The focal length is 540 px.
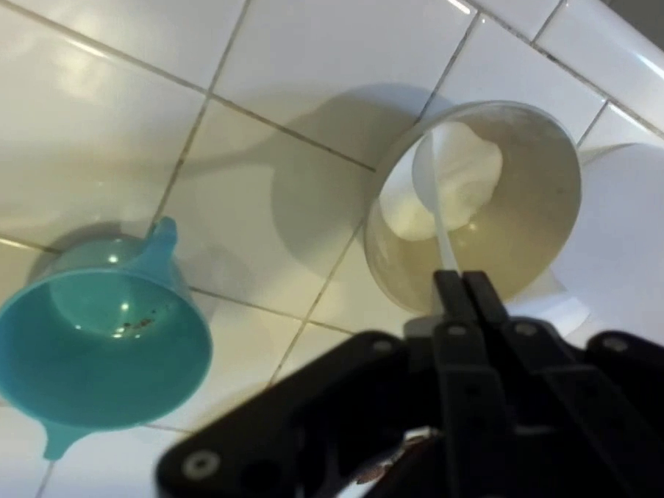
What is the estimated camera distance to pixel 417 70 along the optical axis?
295 mm

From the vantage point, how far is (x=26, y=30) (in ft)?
0.81

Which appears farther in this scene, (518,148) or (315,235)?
(315,235)

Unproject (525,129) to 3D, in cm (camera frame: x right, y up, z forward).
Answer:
(10.2, 6.3, 27.9)

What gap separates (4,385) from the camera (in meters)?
0.25

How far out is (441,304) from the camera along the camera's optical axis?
0.15 metres

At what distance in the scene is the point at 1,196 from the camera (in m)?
0.28

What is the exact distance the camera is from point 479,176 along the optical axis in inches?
12.55

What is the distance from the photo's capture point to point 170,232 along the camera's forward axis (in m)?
0.24

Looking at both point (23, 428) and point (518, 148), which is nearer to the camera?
point (518, 148)

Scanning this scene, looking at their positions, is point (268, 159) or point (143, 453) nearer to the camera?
point (268, 159)

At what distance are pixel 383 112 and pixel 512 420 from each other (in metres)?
0.24

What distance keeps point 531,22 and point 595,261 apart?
0.15 metres

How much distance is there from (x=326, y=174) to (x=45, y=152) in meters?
0.14

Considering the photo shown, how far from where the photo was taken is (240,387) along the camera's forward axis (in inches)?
14.93

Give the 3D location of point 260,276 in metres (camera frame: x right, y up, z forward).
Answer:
(-0.044, -0.017, 0.338)

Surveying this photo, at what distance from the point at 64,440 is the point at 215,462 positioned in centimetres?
23.8
